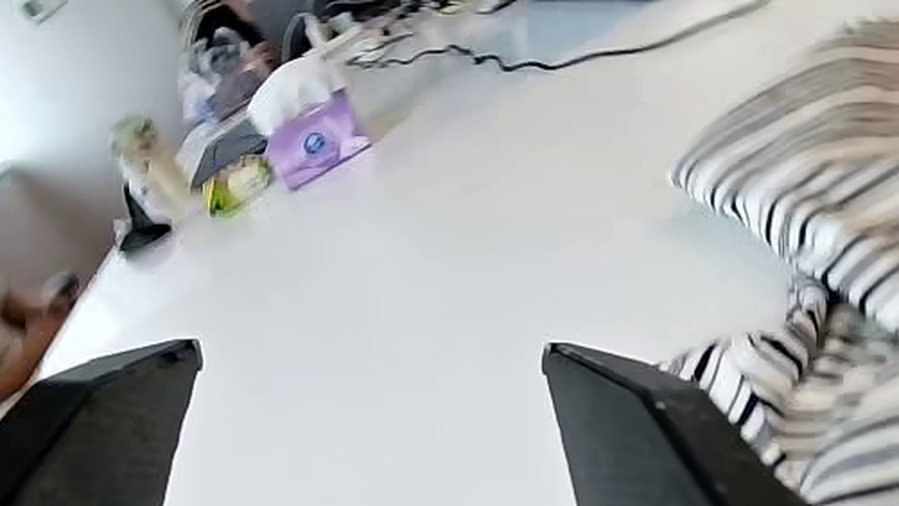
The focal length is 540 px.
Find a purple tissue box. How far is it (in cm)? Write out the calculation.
Location: (322, 137)
Edge pixels: (273, 166), (354, 119)
Size in pixels = √((354 - 273)² + (166 - 119)²) = 94 px
Physical size ≈ 11.8 cm
Depth = focal length × physical size / size in pixels = 540 × 11.8 / 94 = 67.8 cm
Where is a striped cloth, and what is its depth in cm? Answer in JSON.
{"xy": [833, 164], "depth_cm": 21.9}
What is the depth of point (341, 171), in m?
0.70
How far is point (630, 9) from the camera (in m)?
0.57
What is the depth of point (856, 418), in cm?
16.9
